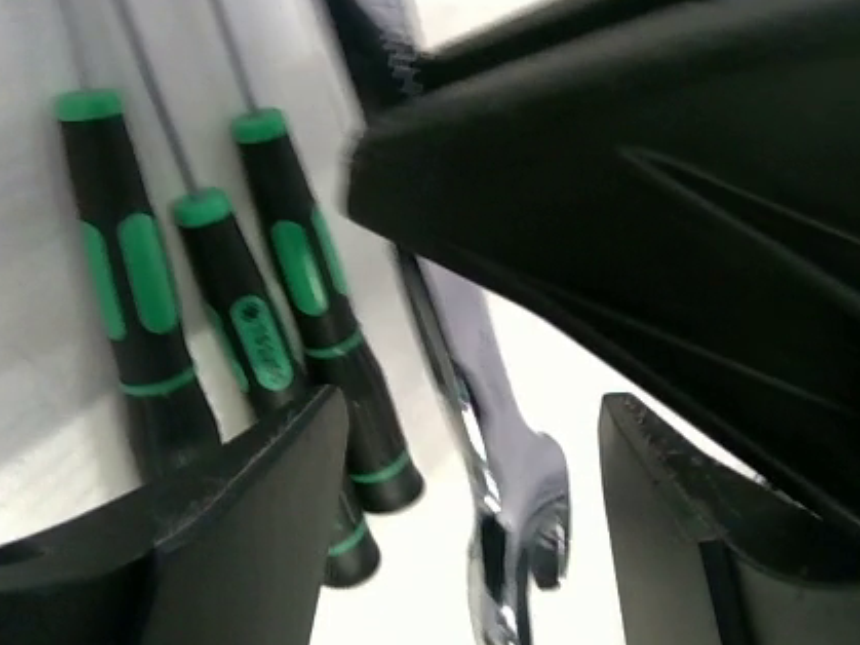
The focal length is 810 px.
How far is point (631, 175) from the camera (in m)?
0.080
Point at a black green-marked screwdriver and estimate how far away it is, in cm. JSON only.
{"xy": [391, 485], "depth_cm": 18.8}
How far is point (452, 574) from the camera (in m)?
0.245
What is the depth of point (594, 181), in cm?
8.2
